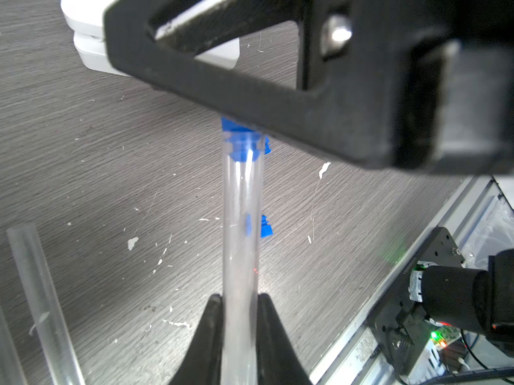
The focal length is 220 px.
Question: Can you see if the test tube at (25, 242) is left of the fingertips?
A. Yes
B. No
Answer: A

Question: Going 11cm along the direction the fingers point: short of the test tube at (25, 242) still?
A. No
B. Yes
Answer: A

